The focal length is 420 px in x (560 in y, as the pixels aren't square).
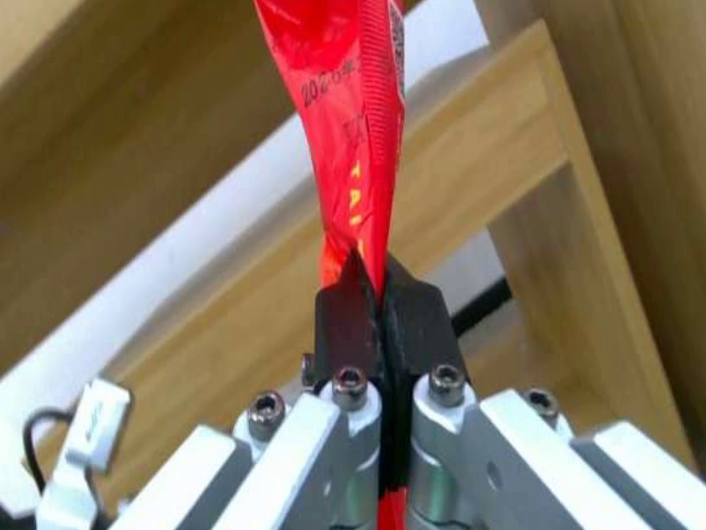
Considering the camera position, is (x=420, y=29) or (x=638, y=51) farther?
(x=420, y=29)

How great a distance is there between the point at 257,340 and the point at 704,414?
566 mm

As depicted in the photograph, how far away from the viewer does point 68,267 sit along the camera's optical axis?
684 millimetres

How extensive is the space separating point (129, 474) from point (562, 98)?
51.1cm

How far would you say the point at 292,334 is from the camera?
0.42 m

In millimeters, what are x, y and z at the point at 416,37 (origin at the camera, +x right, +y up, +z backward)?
(141, 379, -946)

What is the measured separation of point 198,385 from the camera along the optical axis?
1.382ft

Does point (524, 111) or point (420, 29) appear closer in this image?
point (524, 111)

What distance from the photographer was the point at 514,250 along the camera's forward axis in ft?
2.22

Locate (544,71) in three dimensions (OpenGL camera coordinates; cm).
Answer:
(17.0, 12.9, -38.3)

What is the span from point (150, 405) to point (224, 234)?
21.79 inches

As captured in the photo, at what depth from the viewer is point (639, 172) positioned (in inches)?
18.10

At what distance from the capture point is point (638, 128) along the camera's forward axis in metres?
0.43

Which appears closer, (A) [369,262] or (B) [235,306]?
(A) [369,262]

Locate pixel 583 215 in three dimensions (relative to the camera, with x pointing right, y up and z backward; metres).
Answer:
(0.227, 0.036, -0.424)

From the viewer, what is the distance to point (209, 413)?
0.43m

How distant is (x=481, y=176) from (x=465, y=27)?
667mm

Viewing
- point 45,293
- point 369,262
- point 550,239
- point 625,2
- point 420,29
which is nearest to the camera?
point 369,262

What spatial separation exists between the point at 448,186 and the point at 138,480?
0.39 meters

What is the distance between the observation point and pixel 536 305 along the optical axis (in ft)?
2.27

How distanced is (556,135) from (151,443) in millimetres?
459

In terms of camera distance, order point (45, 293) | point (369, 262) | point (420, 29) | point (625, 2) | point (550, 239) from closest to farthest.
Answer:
point (369, 262) < point (625, 2) < point (550, 239) < point (45, 293) < point (420, 29)

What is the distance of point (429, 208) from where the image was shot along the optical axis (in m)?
0.40
